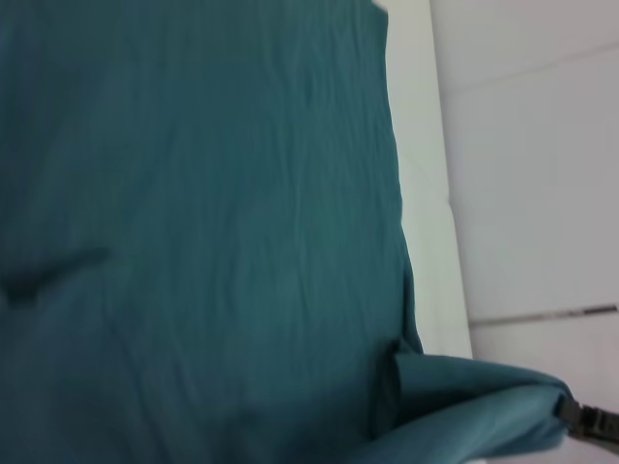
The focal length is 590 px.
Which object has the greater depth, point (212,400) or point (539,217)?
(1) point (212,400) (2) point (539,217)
2
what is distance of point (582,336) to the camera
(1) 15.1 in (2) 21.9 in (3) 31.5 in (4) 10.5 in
3
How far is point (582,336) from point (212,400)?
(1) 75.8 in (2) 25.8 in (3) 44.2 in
2
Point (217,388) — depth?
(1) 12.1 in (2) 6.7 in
1
